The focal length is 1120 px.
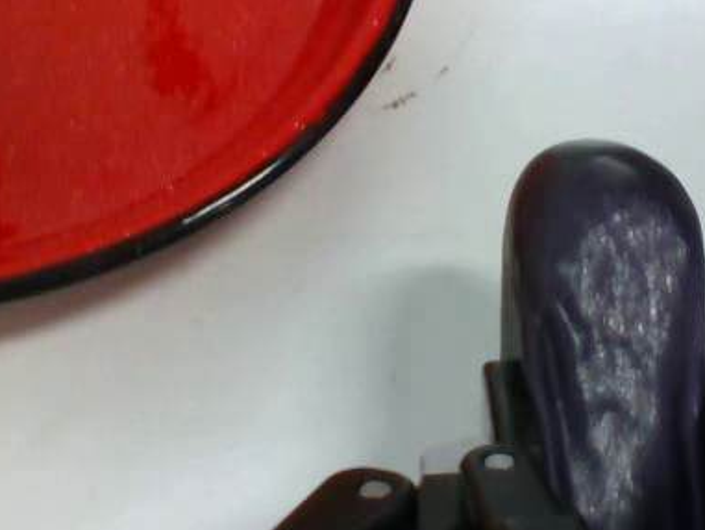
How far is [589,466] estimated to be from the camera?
6.65 inches

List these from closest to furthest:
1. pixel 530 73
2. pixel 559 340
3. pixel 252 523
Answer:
1. pixel 559 340
2. pixel 252 523
3. pixel 530 73

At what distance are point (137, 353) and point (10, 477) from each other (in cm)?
4.0

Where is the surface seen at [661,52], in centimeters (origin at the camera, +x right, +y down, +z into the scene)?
(8.9, -6.1, 31.9)

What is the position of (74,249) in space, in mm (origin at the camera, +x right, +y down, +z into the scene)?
(-60, -3, 247)

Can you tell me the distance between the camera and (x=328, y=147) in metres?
0.30

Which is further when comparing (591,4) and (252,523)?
(591,4)

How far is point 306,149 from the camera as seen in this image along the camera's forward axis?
26.6cm

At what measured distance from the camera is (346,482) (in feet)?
0.49

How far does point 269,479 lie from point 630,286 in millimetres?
113

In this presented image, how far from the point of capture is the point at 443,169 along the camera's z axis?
0.984 ft

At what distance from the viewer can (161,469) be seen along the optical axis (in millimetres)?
263

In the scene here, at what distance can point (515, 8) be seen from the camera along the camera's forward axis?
32.4 cm

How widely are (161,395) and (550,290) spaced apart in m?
0.12

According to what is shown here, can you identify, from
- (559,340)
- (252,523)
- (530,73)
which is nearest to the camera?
(559,340)

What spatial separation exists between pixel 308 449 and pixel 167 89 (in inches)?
4.07

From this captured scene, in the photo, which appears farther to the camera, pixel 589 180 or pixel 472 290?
pixel 472 290

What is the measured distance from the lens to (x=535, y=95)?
1.021ft

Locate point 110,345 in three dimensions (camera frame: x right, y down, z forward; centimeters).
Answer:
(-5.8, 2.0, 27.6)

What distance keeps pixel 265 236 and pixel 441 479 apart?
13.9 cm

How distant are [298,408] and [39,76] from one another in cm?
11.2

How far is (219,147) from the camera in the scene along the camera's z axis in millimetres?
293

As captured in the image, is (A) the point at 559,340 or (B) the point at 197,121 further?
(B) the point at 197,121
